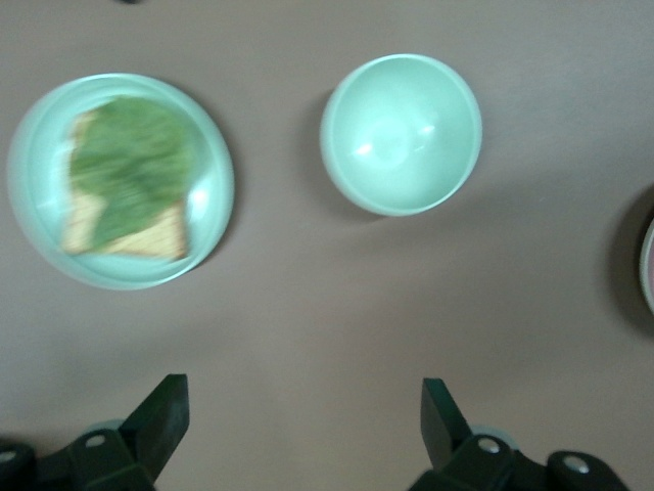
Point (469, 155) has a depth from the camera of 36.3 cm.
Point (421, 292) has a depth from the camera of 42.4 cm.
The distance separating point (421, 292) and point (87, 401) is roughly 38.5 cm.
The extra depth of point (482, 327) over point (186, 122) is 6.5 cm.
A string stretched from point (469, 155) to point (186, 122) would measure 26.4 cm.
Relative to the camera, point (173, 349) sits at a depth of 42.6 cm.
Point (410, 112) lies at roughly 38.2 cm from the camera.
